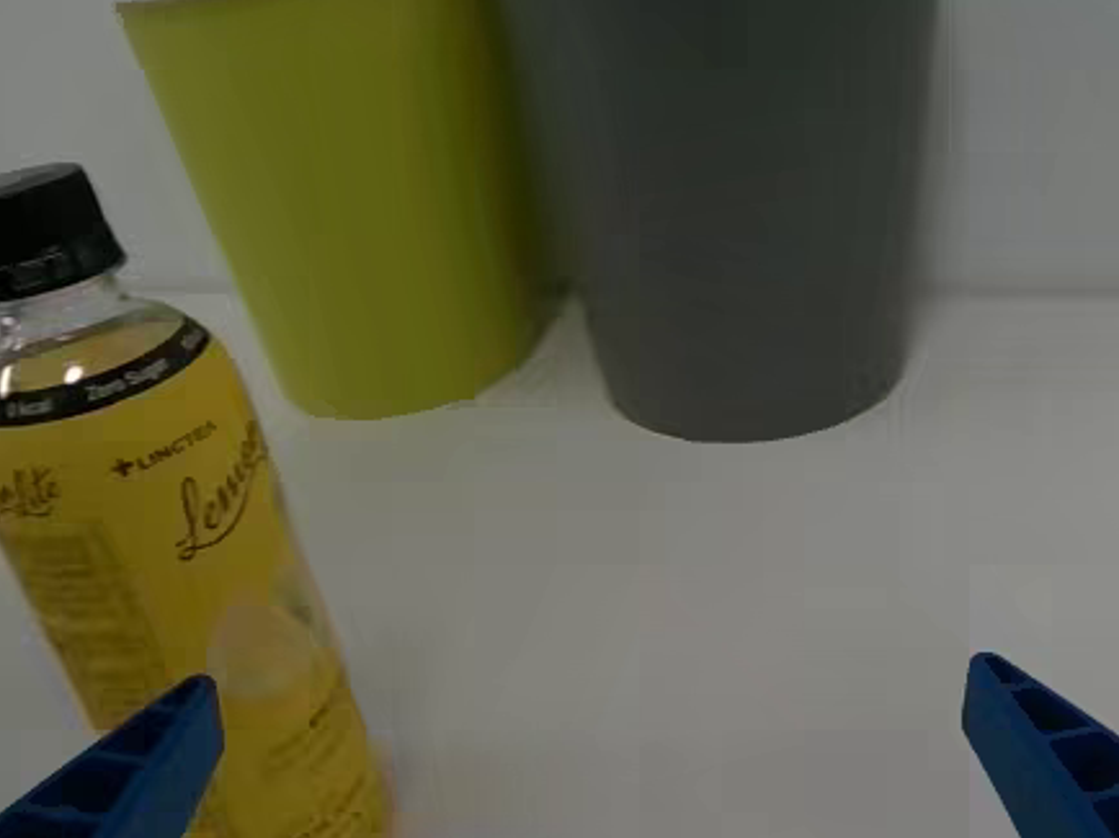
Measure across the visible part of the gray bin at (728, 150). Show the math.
True size ~ 16.2 cm
Edges: (553, 199), (922, 139)
Size in pixels = sqrt((922 - 553)**2 + (199 - 139)**2) = 374 px
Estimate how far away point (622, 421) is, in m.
0.51
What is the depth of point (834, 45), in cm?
37.8
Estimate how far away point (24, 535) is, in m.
0.21
